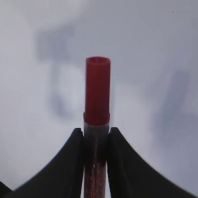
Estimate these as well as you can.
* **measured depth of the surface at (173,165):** 0.222 metres
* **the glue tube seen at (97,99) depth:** 0.101 metres
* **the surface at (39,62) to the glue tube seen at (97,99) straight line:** 0.108 metres
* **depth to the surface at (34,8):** 0.171 metres
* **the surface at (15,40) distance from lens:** 0.181 metres
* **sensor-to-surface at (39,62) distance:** 0.187 metres
